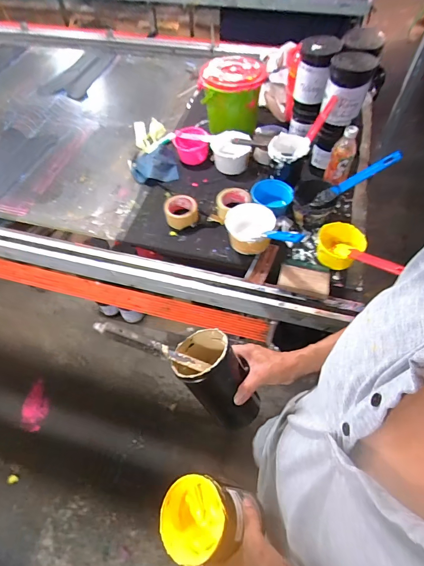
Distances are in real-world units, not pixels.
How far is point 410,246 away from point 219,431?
1222mm

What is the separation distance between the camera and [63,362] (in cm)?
153.7

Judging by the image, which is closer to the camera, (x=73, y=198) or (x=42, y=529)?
(x=73, y=198)

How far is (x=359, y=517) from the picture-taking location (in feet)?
0.88

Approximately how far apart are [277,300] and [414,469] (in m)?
0.56

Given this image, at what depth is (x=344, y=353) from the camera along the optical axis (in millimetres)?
333

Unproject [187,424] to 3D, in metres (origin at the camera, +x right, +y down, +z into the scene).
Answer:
(-0.099, 0.588, 1.386)

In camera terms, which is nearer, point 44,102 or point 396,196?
point 44,102

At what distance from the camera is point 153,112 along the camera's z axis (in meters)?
1.26

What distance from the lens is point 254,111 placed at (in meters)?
1.14

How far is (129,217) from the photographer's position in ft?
3.23

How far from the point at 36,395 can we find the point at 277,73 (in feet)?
5.39

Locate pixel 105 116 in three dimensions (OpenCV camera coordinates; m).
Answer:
(-0.395, -0.616, 1.237)

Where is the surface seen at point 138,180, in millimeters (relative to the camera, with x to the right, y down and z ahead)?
(-232, -325, 1055)

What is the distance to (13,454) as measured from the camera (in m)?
1.36

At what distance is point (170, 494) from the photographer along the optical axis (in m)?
0.49

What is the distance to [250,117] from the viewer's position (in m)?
1.16

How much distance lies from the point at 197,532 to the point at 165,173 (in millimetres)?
925

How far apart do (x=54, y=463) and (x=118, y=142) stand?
125.4 cm

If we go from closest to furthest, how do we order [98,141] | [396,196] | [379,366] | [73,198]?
1. [379,366]
2. [73,198]
3. [98,141]
4. [396,196]

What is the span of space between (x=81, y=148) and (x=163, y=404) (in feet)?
3.42

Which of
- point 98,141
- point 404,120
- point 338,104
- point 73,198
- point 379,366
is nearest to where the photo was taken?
point 379,366

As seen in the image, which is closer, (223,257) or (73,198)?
(223,257)
